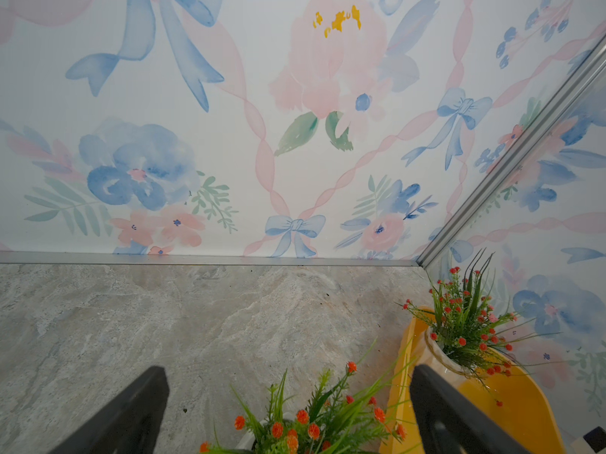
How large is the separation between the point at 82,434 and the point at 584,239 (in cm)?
82.7

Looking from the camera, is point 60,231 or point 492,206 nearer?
point 60,231

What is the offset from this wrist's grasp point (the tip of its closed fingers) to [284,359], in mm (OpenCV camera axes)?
(-26, 146, 306)

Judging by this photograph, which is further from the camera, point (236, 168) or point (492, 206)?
point (492, 206)

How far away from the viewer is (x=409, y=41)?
413 millimetres

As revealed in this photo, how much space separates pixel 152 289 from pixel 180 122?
24.6 cm

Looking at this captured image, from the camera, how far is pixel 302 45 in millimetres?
358

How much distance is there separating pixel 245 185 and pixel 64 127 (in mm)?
251

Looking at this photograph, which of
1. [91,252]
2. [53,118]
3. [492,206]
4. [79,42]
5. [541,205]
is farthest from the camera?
[492,206]

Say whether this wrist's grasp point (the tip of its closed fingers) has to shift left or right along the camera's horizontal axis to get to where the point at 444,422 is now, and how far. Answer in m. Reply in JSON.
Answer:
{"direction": "right", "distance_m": 0.047}

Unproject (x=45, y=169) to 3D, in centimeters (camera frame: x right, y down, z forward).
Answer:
(-34.5, -7.2, 32.4)

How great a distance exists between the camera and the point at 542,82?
1.863ft

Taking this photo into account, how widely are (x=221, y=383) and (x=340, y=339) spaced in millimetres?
225

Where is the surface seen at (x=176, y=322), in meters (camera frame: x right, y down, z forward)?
(-0.192, 0.135, 0.373)

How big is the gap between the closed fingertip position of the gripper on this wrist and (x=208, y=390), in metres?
0.300

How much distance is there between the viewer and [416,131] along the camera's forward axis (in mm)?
529

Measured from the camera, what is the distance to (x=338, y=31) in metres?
0.366

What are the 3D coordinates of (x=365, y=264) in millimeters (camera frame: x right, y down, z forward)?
(168, 97, 699)

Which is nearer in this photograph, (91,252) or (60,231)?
(60,231)

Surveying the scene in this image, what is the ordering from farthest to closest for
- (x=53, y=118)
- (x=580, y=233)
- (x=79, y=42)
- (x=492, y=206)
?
1. (x=492, y=206)
2. (x=580, y=233)
3. (x=53, y=118)
4. (x=79, y=42)

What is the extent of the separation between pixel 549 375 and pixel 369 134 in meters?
0.653

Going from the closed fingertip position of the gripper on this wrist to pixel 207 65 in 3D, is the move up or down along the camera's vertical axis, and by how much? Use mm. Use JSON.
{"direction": "up", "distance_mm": 249}

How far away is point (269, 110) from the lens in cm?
39.3

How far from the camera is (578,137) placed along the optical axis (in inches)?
23.09

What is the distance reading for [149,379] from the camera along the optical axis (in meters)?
0.079

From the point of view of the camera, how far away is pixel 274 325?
0.436 m

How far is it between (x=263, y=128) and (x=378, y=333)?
0.429m
